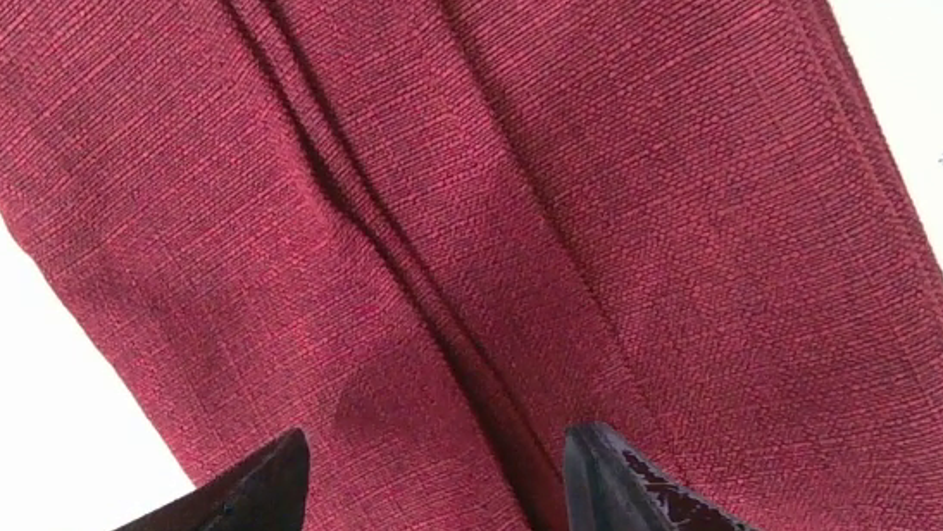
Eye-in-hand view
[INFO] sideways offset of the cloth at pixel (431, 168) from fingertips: 0.1 inches to the left
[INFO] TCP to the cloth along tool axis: 1.2 inches
